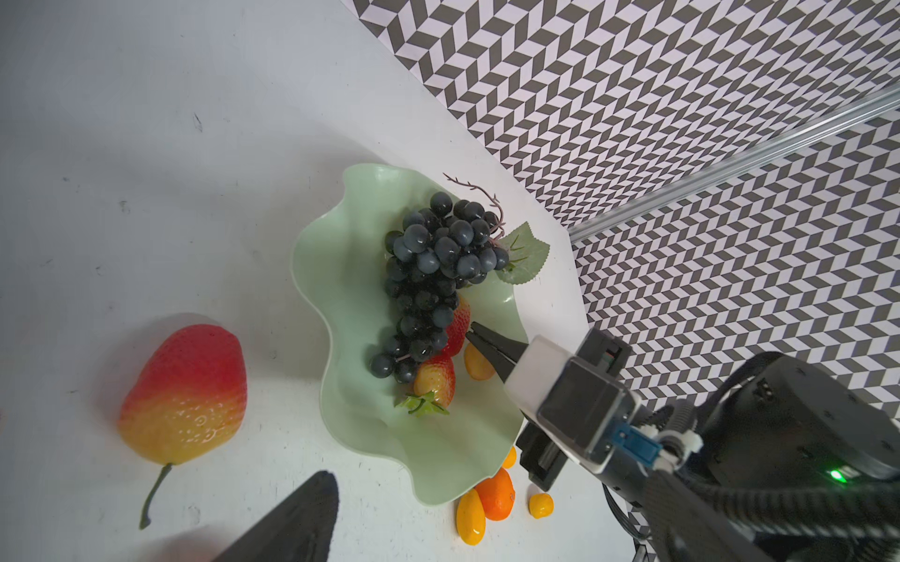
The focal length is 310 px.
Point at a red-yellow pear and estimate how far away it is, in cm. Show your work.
Location: (183, 394)
Endpoints: (135, 382), (208, 451)
Size in the image = sqrt((208 - 135)^2 + (451 - 382)^2) = 100 px
Real size: about 4.1 cm
Depth = focal length * real size / size in the image = 310 * 4.1 / 100 = 12.7 cm
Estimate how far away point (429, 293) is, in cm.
24.4
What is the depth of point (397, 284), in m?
0.250
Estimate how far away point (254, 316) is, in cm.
18.0
